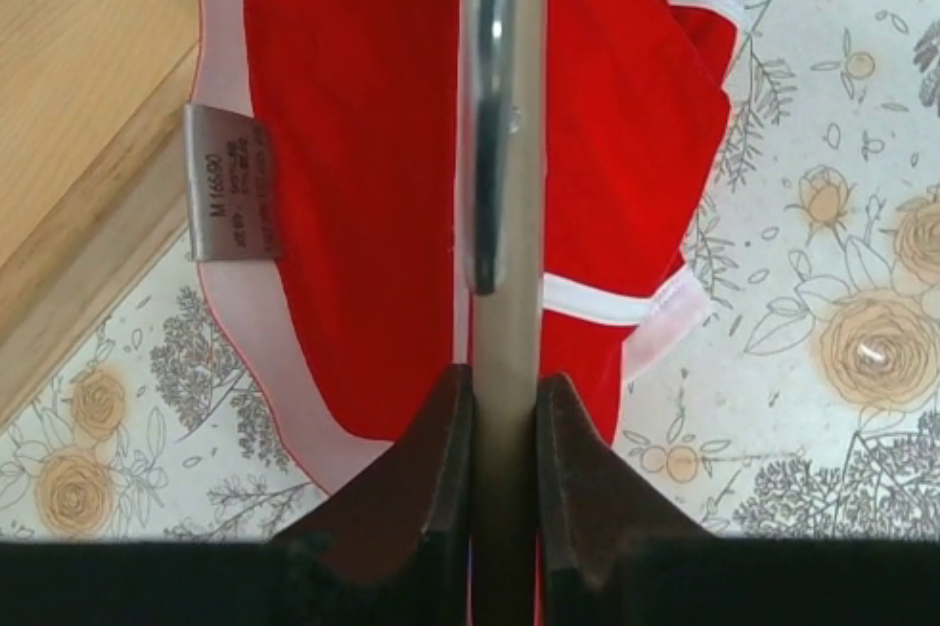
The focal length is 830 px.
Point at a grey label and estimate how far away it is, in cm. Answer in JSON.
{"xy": [230, 178], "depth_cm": 17.5}
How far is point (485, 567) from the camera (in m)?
0.114
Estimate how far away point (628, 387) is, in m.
0.297
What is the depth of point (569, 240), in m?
0.230
